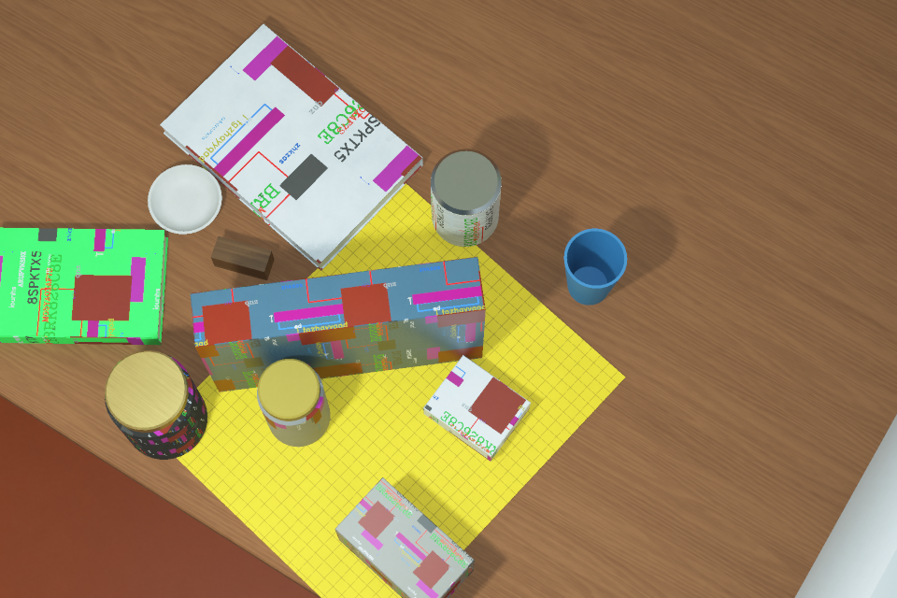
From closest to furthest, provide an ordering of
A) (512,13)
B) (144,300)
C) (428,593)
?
(428,593), (144,300), (512,13)

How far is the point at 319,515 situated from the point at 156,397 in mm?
224

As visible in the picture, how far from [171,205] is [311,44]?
0.247 metres

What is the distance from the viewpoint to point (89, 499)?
2.553 metres

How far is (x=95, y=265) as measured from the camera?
1.839m

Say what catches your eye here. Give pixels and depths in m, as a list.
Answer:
- bowl (184, 199): 1.885 m

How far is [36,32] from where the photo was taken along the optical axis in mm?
1949

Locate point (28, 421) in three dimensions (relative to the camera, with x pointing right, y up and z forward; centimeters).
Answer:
(-63.8, -18.7, 258.8)

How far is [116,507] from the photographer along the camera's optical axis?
254.9cm

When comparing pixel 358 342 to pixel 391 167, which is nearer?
pixel 358 342

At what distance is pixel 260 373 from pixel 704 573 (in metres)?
0.506

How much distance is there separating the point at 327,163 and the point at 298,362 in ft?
0.896

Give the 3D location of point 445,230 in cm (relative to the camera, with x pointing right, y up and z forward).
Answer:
(-0.4, 7.4, 183.5)

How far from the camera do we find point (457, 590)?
5.782 feet

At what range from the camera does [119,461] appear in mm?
1802

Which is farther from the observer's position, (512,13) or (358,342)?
(512,13)

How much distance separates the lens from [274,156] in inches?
73.81

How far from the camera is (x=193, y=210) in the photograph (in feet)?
6.170
